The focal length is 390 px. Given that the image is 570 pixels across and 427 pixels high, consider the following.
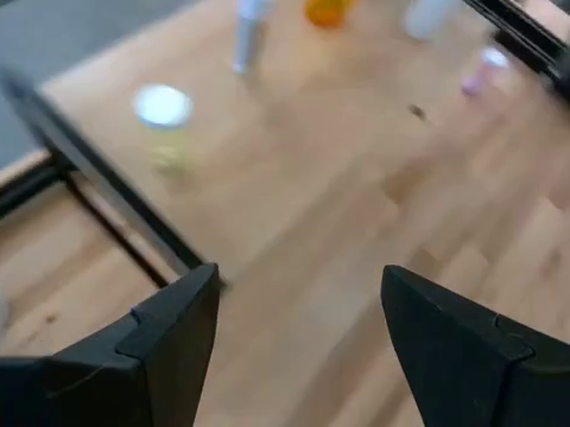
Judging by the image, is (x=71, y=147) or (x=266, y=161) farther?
(x=266, y=161)

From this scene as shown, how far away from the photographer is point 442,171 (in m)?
0.505

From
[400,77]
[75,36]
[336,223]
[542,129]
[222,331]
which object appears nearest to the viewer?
[400,77]

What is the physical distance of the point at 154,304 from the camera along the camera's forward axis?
76 millimetres

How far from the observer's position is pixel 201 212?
256mm

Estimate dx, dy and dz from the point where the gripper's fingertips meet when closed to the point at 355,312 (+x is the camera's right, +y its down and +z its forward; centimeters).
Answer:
(6.8, 8.5, 29.9)

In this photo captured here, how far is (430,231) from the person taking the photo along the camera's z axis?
465 mm

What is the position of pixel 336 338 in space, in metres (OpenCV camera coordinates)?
(0.053, 0.128, 0.394)

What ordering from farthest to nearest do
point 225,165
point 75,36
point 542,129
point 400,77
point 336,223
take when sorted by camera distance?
point 75,36 > point 542,129 > point 336,223 > point 400,77 > point 225,165

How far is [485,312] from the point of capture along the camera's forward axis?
0.078 m

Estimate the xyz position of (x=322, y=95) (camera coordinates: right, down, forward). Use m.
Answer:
(0.030, -0.097, 0.317)

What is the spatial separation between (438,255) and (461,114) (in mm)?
226

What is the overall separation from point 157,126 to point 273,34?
174mm

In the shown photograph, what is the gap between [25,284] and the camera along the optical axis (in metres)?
0.348

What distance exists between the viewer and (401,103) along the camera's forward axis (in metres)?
0.333

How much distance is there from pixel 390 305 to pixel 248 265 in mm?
156

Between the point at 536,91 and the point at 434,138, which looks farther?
the point at 536,91

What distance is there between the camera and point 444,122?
1.772 ft

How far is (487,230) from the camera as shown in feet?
1.587

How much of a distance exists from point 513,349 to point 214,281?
63 millimetres

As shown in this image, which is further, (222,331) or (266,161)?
(222,331)

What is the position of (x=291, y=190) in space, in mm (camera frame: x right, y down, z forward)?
(4, -17, 278)

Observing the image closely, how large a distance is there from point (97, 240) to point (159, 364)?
0.359 metres

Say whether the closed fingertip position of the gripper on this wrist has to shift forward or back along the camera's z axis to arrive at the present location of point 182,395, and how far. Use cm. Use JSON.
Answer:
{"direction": "back", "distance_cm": 3.8}

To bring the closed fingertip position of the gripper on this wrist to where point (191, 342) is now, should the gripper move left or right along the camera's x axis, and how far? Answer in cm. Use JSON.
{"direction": "left", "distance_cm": 2.5}

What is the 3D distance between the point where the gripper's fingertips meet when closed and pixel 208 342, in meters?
0.033

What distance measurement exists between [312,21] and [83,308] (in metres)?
0.339
